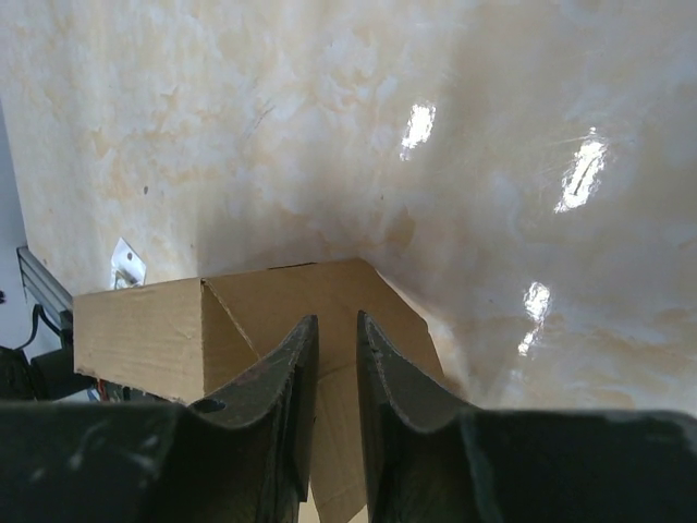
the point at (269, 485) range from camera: 5.6 cm
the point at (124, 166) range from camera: 38.7 cm
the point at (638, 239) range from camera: 14.4 cm
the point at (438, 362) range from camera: 20.8 cm
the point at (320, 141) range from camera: 22.7 cm
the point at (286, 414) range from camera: 6.9 cm
